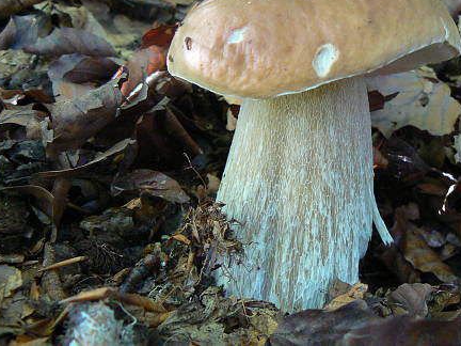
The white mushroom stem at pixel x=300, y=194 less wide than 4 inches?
Yes
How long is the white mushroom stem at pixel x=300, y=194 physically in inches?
3.8 inches
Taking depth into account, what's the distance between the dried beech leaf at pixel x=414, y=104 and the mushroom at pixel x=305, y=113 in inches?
4.7 inches
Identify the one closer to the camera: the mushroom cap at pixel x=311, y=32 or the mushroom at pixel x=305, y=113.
The mushroom cap
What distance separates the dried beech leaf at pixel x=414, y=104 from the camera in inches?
14.1 inches
